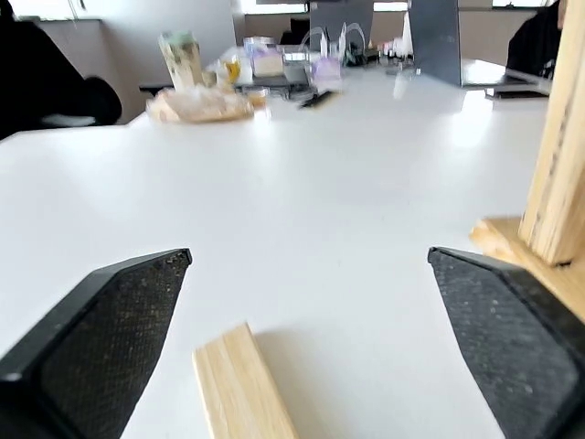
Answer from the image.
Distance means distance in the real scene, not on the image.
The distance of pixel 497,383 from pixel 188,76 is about 30.2 in.
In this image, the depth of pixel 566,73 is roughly 5.8 in.
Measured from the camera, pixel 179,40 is 23.7 in away.
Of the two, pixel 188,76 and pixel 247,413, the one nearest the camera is pixel 247,413.
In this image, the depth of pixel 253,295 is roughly 8.3 in.
